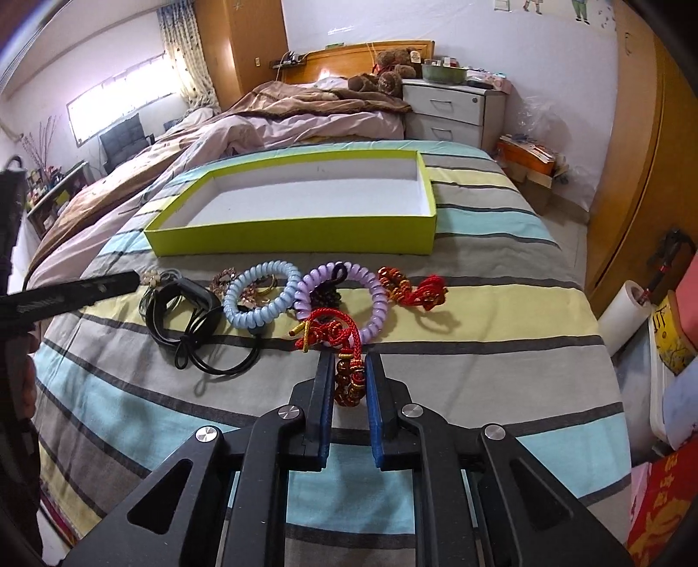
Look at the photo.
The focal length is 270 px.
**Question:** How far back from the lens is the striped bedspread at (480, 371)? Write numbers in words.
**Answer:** Thirteen centimetres

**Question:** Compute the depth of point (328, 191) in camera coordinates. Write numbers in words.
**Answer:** Twenty-eight centimetres

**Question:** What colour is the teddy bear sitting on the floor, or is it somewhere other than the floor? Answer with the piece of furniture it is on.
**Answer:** Bed

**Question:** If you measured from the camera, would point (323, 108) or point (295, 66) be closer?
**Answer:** Point (323, 108)

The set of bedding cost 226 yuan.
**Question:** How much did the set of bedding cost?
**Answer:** The set of bedding cost 226 yuan.

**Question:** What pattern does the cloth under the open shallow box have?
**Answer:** Wide coloured stripes

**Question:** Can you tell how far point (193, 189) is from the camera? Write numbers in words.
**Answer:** Twenty-nine centimetres

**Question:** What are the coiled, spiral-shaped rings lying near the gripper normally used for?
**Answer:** Tying up hair

